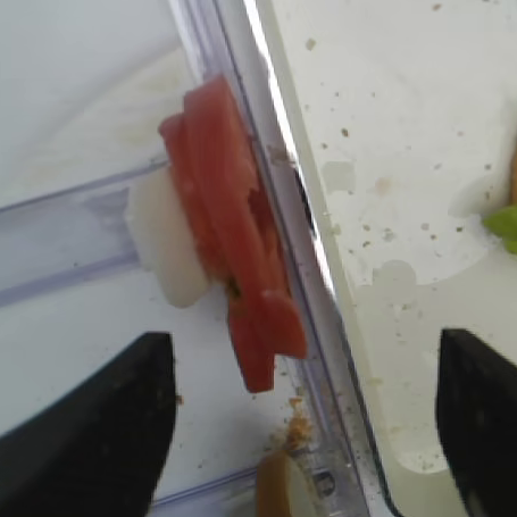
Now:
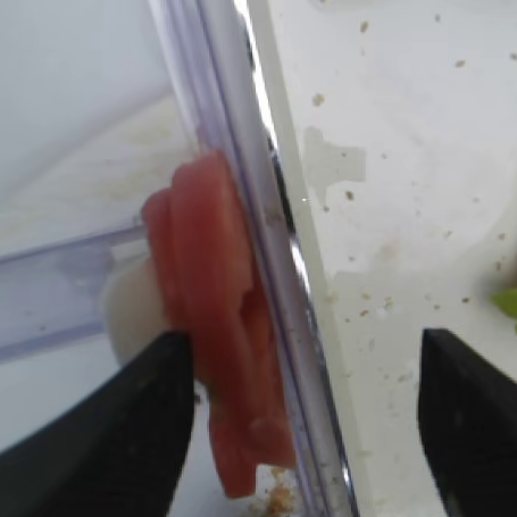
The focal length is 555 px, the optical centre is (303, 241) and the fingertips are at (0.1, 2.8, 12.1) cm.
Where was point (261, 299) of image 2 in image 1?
[270, 216]
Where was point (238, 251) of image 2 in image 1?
[243, 151]
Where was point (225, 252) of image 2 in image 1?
[233, 146]
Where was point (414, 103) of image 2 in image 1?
[398, 45]
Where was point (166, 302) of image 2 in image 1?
[183, 200]
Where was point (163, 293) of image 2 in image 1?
[179, 193]
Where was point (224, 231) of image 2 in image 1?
[231, 132]
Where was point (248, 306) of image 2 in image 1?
[255, 202]
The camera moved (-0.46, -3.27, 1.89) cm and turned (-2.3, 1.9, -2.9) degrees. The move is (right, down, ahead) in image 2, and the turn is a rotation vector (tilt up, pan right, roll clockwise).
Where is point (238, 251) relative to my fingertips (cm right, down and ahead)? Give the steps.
Same point in image 1: (243, 151)
Lens distortion: small
Without the rotation = (243, 151) rotated by (2.3, -1.9, 2.9) degrees = (229, 124)
Parallax in y = 124 - 251 = -127 px
Pixels from centre = 124 - 241 = -117 px
Depth = (focal length × move down - pixels from centre × move ahead) / parallax = (555 × (-3.27) - (-117) × 1.89) / (-127) = (-1814.85 - (-221.13)) / (-127) = -1593.72 / (-127) = 12.5 cm
Right of the camera = (x - centre x) × depth / focal length = (238 - 303) × 12.5 / 555 = -1.5 cm
Down from the camera = (y - centre y) × depth / focal length = (251 - 241) × 12.5 / 555 = 0.2 cm
Offset = (right, down, depth) - fingertips = (-1.5, 0.2, 12.5) - (0.1, 2.8, 12.1) = (-1.6, -2.6, 0.4) cm
Would closing now pinch that exact spot? no
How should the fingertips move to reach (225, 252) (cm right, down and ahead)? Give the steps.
Same point in image 1: (233, 146)
Lens distortion: small
Without the rotation = (233, 146) rotated by (2.3, -1.9, 2.9) degrees = (219, 118)
Parallax in y = 118 - 252 = -134 px
Pixels from centre = 118 - 241 = -123 px
Depth = (focal length × move down - pixels from centre × move ahead) / parallax = (555 × (-3.27) - (-123) × 1.89) / (-134) = (-1814.85 - (-232.47)) / (-134) = -1582.38 / (-134) = 11.8 cm
Right of the camera = (x - centre x) × depth / focal length = (225 - 303) × 11.8 / 555 = -1.7 cm
Down from the camera = (y - centre y) × depth / focal length = (252 - 241) × 11.8 / 555 = 0.2 cm
Offset = (right, down, depth) - fingertips = (-1.7, 0.2, 11.8) - (0.1, 2.8, 12.1) = (-1.8, -2.6, -0.3) cm
Would closing now pinch that exact spot? no
